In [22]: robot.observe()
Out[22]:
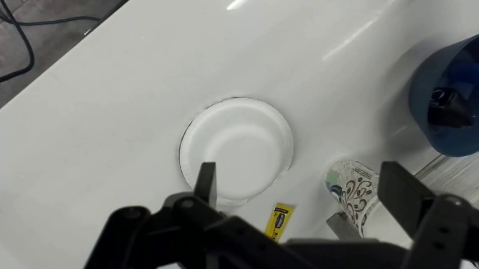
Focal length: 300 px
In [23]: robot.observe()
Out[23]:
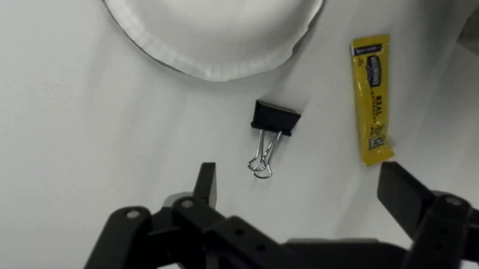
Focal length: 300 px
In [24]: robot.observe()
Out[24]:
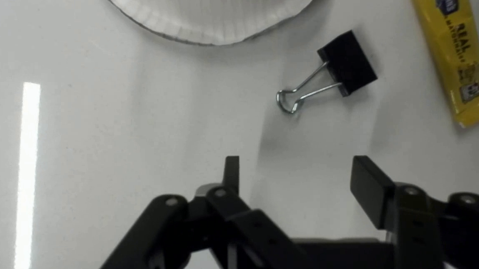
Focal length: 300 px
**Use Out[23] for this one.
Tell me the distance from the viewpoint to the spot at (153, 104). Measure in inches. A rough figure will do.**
It's 8 inches away.

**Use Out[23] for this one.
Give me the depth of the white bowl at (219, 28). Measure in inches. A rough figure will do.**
6 inches, roughly.

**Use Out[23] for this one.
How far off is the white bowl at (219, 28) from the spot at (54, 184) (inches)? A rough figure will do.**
Straight line: 6 inches.

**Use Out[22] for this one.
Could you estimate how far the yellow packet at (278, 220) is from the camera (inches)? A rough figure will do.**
Depth: 18 inches.

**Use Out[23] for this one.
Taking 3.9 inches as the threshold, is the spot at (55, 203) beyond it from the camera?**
Yes

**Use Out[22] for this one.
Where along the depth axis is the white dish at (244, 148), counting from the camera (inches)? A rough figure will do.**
It's 14 inches away.

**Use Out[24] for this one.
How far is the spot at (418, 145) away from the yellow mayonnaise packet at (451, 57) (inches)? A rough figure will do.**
That's roughly 2 inches.

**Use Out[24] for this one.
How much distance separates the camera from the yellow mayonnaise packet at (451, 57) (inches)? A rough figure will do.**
Depth: 7 inches.

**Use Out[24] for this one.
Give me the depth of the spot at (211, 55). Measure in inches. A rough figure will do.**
Its depth is about 7 inches.

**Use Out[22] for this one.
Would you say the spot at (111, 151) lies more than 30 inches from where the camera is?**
No

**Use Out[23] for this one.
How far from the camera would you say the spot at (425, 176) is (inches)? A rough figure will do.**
The depth is 12 inches.

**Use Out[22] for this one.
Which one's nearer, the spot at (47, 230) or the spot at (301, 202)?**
The spot at (47, 230), I think.

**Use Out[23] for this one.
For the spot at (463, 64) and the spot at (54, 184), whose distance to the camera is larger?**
The farther one is the spot at (463, 64).

